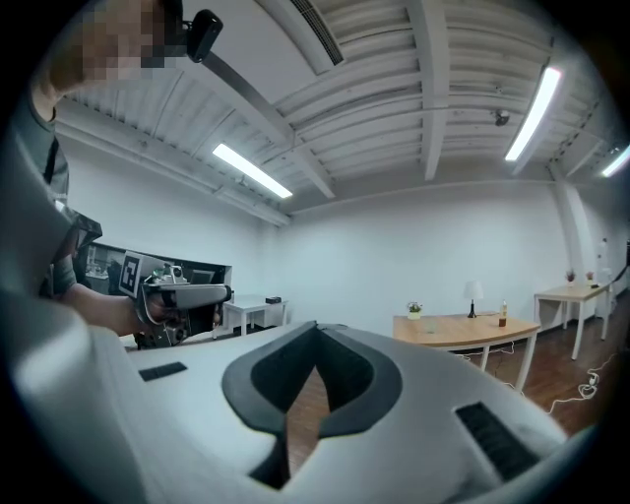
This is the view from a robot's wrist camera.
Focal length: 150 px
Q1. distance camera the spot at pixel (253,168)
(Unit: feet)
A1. 4.8 ft

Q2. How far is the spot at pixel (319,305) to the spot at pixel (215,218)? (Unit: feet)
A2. 8.2 ft

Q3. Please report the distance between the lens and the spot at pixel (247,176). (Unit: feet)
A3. 8.0 ft

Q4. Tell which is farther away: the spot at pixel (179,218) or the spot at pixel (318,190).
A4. the spot at pixel (318,190)

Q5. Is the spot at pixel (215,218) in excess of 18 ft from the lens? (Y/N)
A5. N

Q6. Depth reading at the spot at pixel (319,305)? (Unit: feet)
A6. 8.3 ft

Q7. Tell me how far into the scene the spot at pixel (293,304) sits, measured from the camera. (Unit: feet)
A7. 9.1 ft

